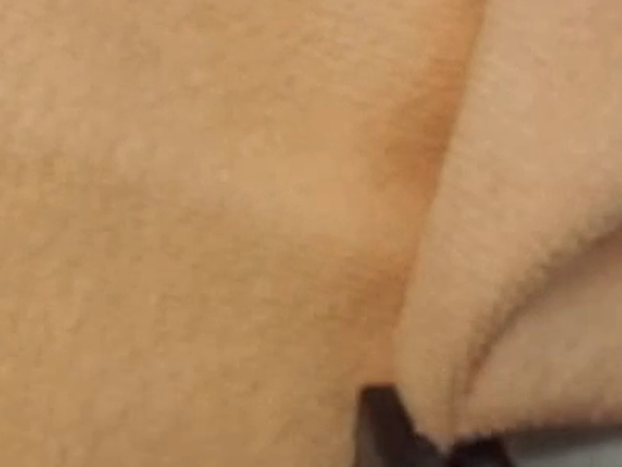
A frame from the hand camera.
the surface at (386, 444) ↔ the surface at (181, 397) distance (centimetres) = 3.3
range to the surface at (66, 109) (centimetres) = 16.4
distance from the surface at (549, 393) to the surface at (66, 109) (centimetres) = 8.1
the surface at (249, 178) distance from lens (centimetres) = 17.0
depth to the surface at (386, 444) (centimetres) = 14.8
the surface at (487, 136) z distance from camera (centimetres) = 16.2
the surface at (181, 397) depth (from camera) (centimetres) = 16.4
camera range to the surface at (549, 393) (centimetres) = 16.9
